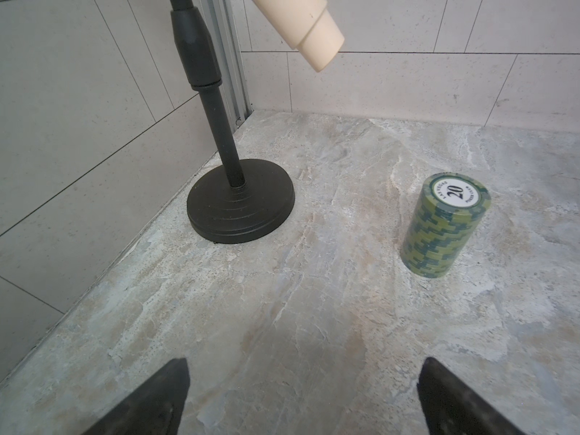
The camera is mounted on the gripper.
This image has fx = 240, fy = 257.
Q1. Is the microphone stand at (x=240, y=203) less than 0.4m from the gripper's fingertips? True or false?
A1. true

